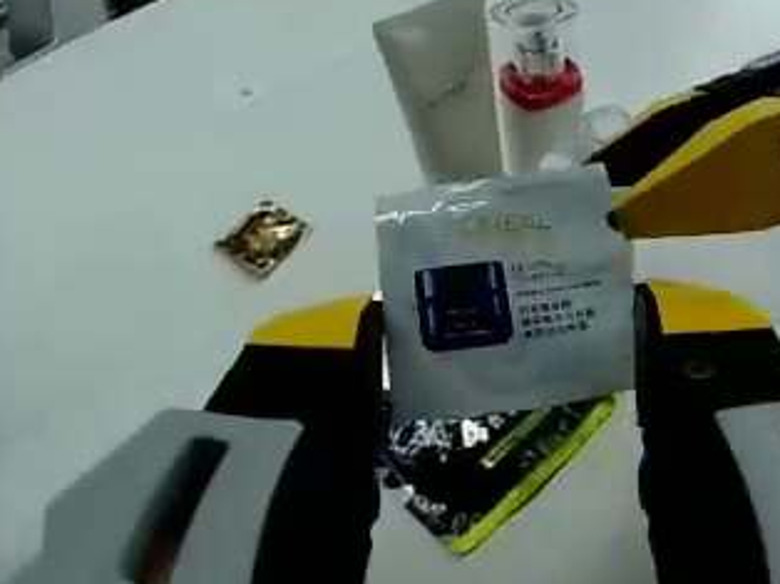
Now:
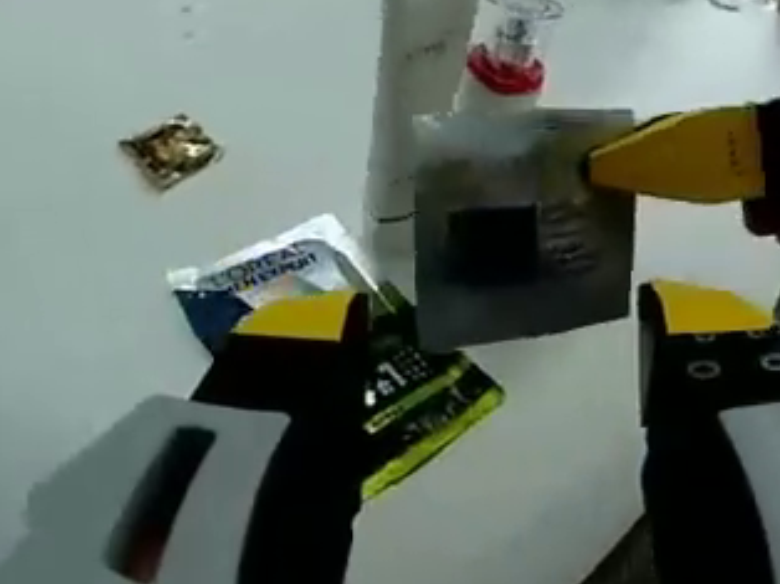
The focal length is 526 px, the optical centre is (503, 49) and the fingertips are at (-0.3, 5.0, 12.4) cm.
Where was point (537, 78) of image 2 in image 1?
[575, 80]
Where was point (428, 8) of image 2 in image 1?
[428, 58]
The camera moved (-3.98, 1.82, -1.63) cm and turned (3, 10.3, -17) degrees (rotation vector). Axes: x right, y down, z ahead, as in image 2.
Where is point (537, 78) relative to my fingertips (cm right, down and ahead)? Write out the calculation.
Match in image 1: (575, 80)
Lens distortion: small
Corrected for the turn = (575, 80) rotated by (-3, -10.3, 17) degrees = (465, 113)
Disparity in x = 465 - 537 = -72 px
Pixels from centre = 465 - 503 = -38 px
Depth = (focal length · move right - pixels from centre · move ahead) / disparity = (526 · (-3.98) - (-38) · (-1.63)) / (-72) = (-2093.48 - 61.94) / (-72) = -2155.42 / (-72) = 29.9 cm
Right of the camera = (x - centre x) · depth / focal length = (537 - 503) · 29.9 / 526 = 1.9 cm
Down from the camera = (y - centre y) · depth / focal length = (78 - 49) · 29.9 / 526 = 1.6 cm
Offset = (right, down, depth) - fingertips = (1.9, 1.6, 29.9) - (-0.3, 5.0, 12.4) = (2.2, -3.4, 17.5) cm
If I closed now, would that point be between the fingertips? no
